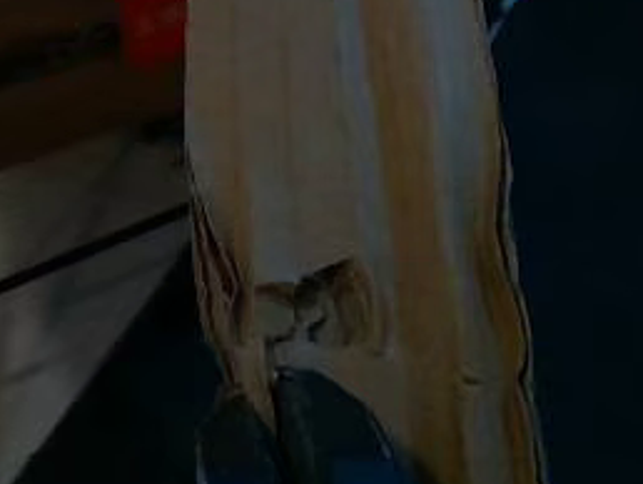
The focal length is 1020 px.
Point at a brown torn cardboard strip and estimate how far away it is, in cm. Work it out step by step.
Pixel: (340, 101)
Opposite edges: (202, 312), (515, 266)
Apparent size = √((515 - 202)² + (312 - 266)²) = 316 px
Real size ≈ 3.8 cm
Distance from the camera = focal length × real size / apparent size = 1020 × 3.8 / 316 = 12.3 cm
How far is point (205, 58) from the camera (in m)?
0.137
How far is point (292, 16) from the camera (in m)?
0.136
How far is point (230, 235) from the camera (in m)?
0.125
